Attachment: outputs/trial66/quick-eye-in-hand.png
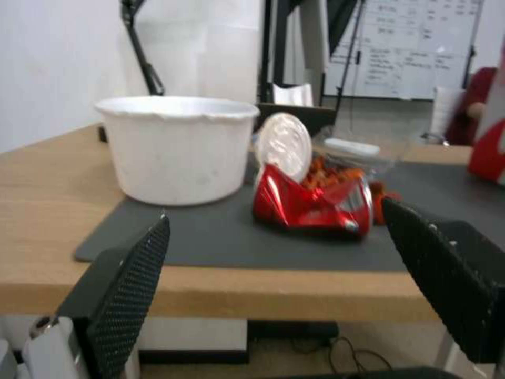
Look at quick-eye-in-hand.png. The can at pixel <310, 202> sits 0.29 metres from the camera.
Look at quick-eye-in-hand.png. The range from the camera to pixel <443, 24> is 2.38 metres.
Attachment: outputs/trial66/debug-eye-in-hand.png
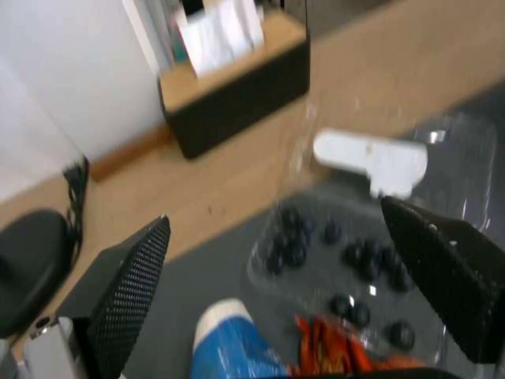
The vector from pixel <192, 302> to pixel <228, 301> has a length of 0.06 metres.
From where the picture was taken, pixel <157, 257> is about 0.11 metres away.
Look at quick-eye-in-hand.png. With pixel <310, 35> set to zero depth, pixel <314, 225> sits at -1.13 metres.
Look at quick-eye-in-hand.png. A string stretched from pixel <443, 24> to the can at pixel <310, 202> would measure 2.96 metres.
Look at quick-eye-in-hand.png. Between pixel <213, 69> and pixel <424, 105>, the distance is 2.77 metres.
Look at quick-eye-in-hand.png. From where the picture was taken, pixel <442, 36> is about 2.40 metres away.
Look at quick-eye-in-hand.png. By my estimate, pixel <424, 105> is 2.68 metres from the camera.
